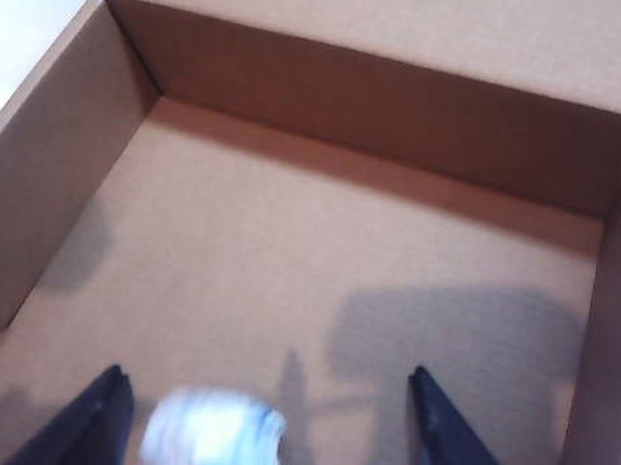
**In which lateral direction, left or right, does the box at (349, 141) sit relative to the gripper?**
right

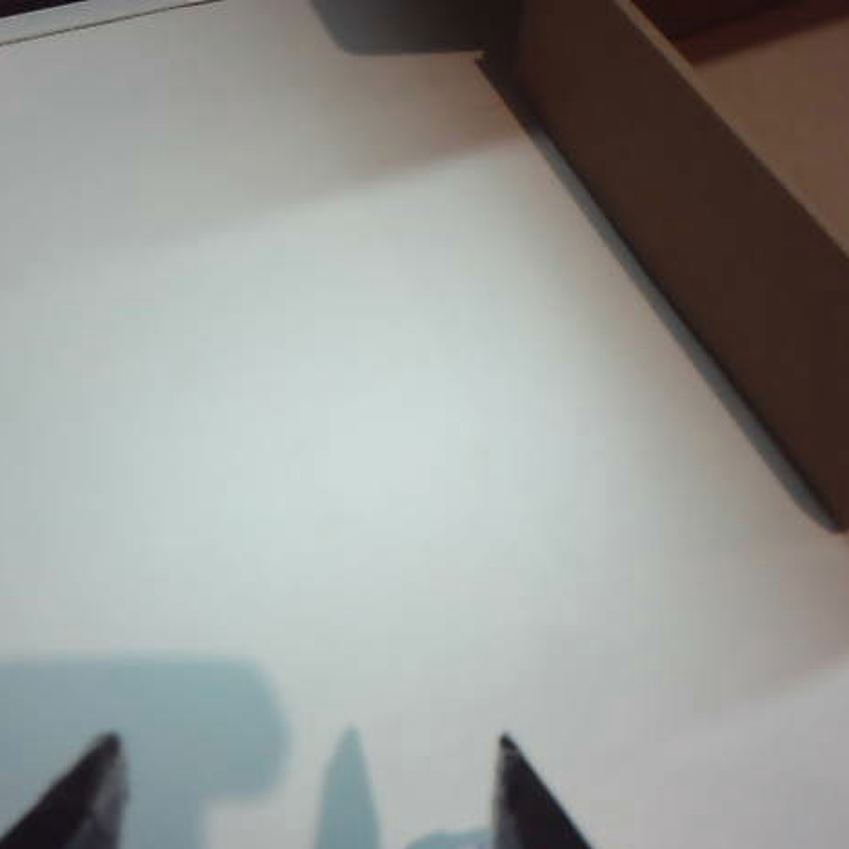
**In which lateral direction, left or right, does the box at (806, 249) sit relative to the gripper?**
right

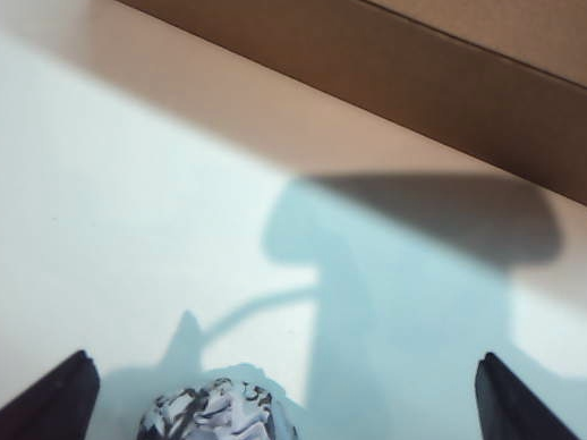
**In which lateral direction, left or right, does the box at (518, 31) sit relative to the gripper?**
right

